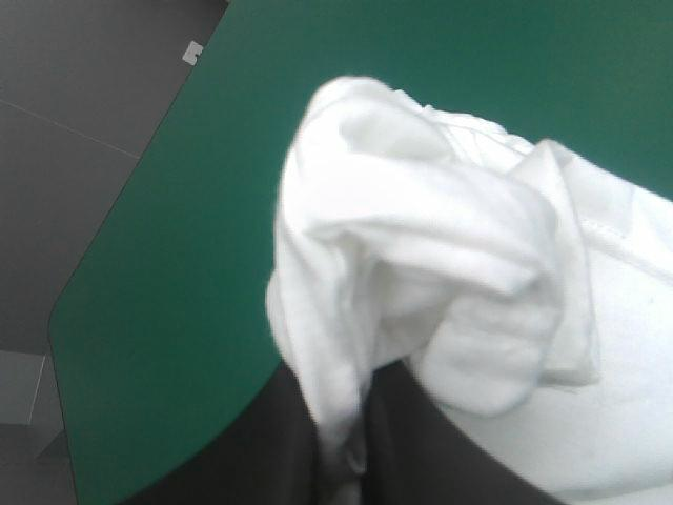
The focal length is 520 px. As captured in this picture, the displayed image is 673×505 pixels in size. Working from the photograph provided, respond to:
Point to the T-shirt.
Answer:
(421, 263)

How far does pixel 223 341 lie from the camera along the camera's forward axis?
423 millimetres

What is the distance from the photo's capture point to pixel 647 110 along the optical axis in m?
0.254

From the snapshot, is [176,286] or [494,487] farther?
[176,286]

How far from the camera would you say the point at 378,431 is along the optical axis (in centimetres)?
7.8

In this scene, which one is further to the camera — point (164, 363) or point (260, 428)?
point (164, 363)

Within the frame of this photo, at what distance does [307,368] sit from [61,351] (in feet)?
2.107

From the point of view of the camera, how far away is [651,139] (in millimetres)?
248

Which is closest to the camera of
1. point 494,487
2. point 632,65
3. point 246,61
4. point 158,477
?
point 494,487

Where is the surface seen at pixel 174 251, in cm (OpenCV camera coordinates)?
(-16.1, 2.4, 51.9)

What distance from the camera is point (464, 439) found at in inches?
3.01

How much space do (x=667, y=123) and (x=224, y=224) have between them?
0.346m

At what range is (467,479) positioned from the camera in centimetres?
6.5

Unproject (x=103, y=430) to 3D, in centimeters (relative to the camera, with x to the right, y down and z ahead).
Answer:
(-22.3, 19.5, 50.4)

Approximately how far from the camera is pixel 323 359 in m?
0.081

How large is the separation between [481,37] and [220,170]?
0.273 m

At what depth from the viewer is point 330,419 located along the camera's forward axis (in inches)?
3.24

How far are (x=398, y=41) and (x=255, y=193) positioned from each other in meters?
0.172
